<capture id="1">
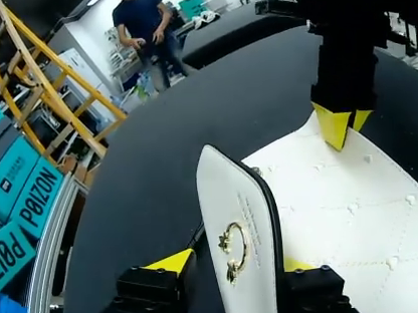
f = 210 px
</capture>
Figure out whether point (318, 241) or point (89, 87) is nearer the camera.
point (318, 241)
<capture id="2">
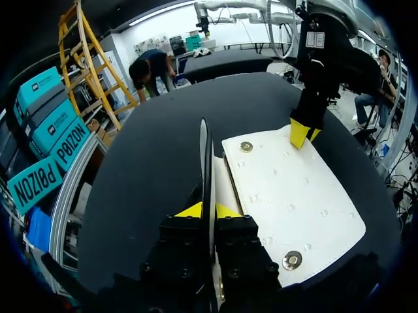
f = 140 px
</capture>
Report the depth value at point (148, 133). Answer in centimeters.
about 39 cm
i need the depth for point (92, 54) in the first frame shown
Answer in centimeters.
about 407 cm
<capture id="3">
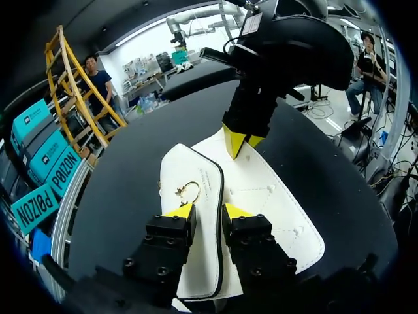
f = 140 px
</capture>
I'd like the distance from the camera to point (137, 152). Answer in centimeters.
about 37 cm
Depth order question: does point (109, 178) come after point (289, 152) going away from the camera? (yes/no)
yes
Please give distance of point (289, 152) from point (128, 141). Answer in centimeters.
about 53 cm
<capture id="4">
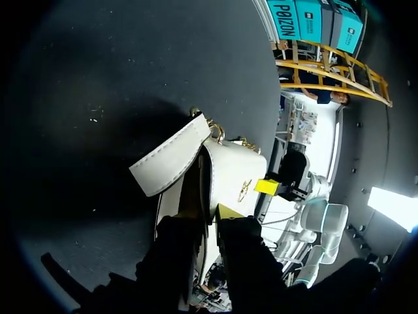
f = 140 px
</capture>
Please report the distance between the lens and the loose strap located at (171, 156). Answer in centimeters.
about 7 cm
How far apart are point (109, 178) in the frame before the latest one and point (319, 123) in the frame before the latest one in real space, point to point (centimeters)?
about 195 cm
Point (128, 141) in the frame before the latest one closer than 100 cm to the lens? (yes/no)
yes
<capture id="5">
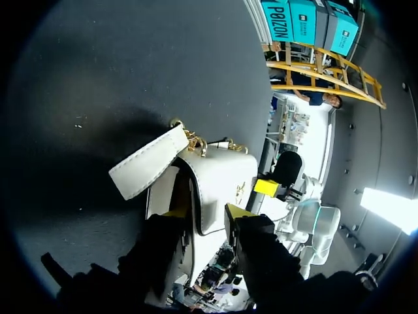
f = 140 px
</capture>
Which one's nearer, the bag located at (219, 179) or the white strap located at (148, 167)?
the white strap
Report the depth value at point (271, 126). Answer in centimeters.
about 451 cm
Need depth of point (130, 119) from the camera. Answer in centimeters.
about 9 cm
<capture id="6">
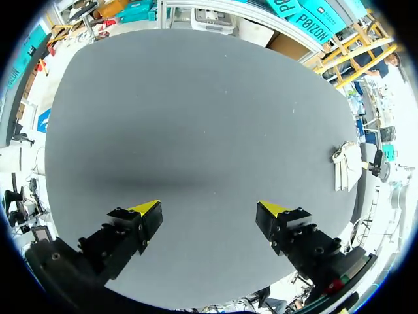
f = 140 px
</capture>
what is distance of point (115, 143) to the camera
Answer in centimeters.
about 19 cm
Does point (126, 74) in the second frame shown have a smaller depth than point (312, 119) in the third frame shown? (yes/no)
no
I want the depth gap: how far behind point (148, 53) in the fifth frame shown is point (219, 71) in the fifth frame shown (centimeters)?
about 10 cm
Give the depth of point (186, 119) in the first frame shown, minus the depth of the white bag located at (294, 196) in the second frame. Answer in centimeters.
29 cm
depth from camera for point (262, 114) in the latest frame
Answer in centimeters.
about 25 cm
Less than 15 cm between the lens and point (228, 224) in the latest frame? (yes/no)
no
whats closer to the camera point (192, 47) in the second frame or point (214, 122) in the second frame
point (214, 122) in the second frame
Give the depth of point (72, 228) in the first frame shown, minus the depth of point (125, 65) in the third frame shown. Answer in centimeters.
-247 cm
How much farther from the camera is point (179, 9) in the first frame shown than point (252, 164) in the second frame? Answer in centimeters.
365 cm
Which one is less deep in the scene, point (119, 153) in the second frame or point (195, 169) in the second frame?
point (195, 169) in the second frame
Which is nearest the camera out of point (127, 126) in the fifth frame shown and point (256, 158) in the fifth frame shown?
point (127, 126) in the fifth frame shown
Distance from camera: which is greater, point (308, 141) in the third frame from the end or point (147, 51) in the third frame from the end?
point (308, 141) in the third frame from the end
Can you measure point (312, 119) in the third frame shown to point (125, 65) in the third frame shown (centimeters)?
about 550 cm
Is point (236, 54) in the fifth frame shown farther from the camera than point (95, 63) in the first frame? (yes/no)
no
